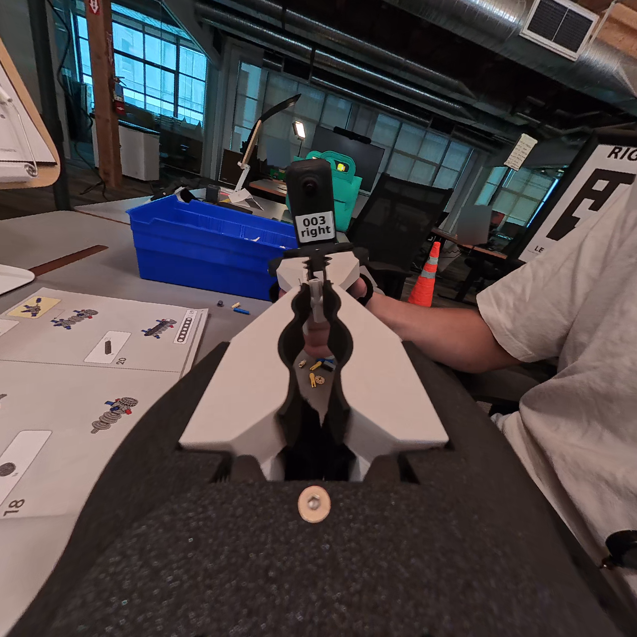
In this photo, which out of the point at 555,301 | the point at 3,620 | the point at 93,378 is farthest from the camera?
the point at 555,301

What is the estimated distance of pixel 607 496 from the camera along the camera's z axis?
0.241 meters

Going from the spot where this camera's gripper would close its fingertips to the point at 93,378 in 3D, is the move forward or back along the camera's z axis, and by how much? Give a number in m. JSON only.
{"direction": "forward", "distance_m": 0.089}

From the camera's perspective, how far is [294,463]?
22.8 centimetres

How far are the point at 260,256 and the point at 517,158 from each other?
3931 mm

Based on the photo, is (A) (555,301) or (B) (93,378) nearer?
(B) (93,378)

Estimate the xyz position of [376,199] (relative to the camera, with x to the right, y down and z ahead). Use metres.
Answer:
(0.306, -0.629, 1.413)

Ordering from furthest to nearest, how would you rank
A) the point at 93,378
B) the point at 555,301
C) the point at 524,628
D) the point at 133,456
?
the point at 555,301 → the point at 93,378 → the point at 133,456 → the point at 524,628

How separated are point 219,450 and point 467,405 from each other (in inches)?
2.58

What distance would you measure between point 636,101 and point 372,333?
525.4cm

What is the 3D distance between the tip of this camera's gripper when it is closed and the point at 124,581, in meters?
0.128

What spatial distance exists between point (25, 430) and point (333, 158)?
4.232 ft

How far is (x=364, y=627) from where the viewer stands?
0.037 metres

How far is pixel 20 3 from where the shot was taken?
329.5 centimetres

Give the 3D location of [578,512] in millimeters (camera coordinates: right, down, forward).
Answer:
(261, 195, 269)

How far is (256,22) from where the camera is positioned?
436.1cm

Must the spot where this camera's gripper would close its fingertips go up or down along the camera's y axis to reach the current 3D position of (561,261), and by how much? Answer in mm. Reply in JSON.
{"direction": "up", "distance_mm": 58}

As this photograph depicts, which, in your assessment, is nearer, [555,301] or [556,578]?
[556,578]

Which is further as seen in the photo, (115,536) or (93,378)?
(93,378)

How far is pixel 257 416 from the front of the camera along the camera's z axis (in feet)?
0.229

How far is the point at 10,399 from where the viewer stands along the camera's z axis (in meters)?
0.205

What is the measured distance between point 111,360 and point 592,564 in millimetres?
440

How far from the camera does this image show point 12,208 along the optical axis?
216.2 centimetres

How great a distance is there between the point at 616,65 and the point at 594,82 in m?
0.182

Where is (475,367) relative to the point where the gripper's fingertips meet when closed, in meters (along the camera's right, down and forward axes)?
(0.245, 0.091, 0.263)

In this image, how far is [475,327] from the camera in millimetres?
401

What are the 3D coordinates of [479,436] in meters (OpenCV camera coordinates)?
(0.040, 0.029, 0.066)
